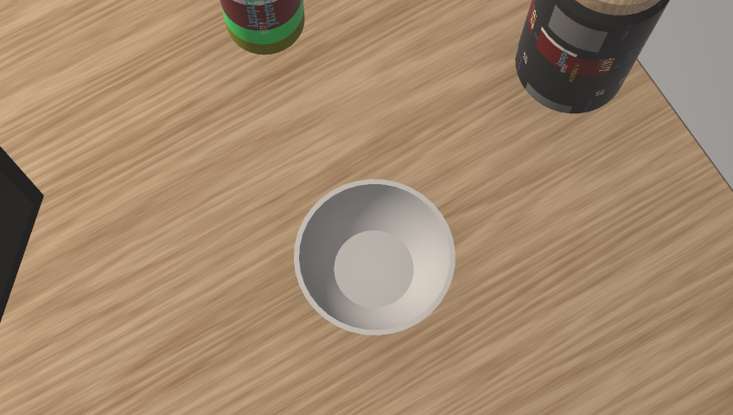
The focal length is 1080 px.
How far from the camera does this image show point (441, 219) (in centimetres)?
62.2

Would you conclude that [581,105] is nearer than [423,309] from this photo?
No

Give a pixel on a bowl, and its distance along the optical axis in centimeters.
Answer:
(374, 257), 64.6 centimeters

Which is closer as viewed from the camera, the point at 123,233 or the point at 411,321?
the point at 411,321

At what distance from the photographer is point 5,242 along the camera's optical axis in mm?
529

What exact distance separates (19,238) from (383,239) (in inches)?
8.34

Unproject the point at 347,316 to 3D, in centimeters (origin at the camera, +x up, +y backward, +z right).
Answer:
(-6.3, -62.5, -1.1)

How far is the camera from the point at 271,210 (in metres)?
0.659

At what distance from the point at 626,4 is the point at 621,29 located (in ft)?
0.073

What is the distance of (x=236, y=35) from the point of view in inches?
26.70

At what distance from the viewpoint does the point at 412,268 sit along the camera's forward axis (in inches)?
25.36

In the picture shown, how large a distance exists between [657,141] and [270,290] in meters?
0.256

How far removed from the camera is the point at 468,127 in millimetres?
676

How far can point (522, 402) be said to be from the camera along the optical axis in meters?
0.625

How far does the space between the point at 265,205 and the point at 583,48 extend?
210mm

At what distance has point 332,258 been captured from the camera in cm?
64.4

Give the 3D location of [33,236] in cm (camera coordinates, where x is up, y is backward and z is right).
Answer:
(-1.7, -65.3, -20.1)

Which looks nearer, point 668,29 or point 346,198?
point 346,198
